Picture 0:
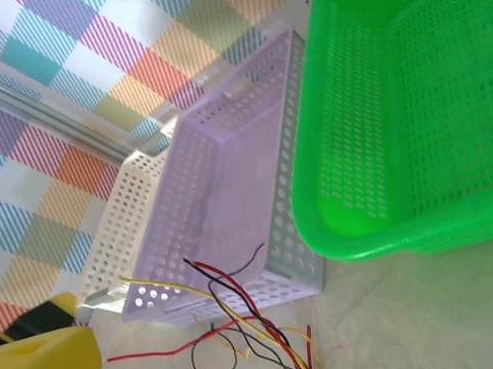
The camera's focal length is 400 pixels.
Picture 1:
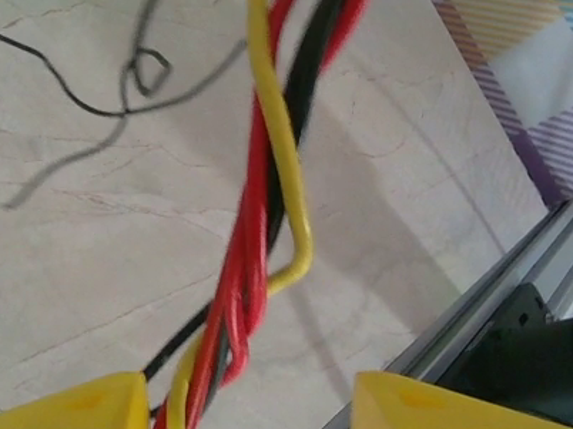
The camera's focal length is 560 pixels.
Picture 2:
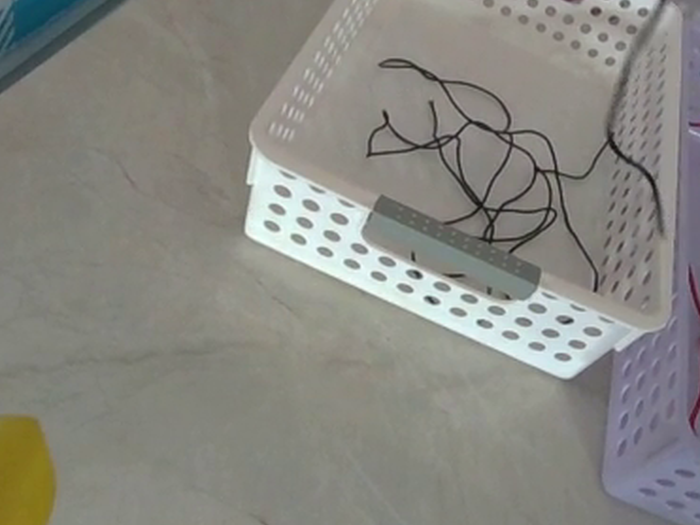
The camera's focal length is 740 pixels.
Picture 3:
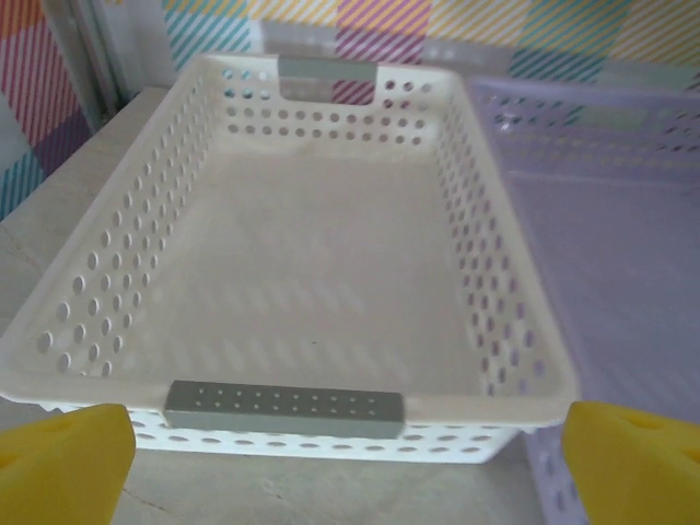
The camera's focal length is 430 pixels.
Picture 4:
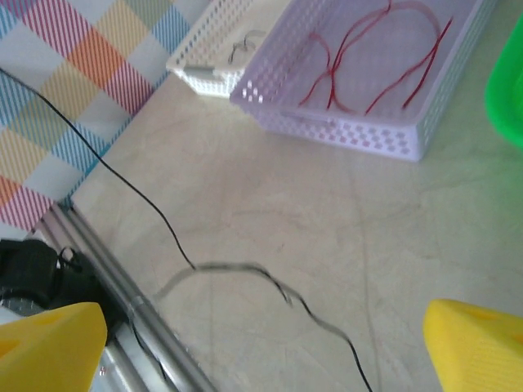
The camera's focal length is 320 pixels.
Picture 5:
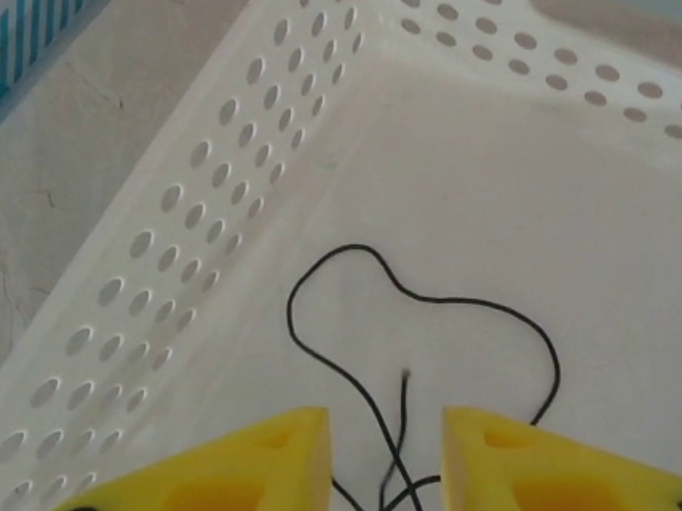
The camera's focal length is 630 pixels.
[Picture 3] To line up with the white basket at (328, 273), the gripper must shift left.
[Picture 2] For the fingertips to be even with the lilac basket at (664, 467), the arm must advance 6 inches.
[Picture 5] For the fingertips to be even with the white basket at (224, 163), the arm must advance 4 inches.
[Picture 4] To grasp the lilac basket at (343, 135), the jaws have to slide right.
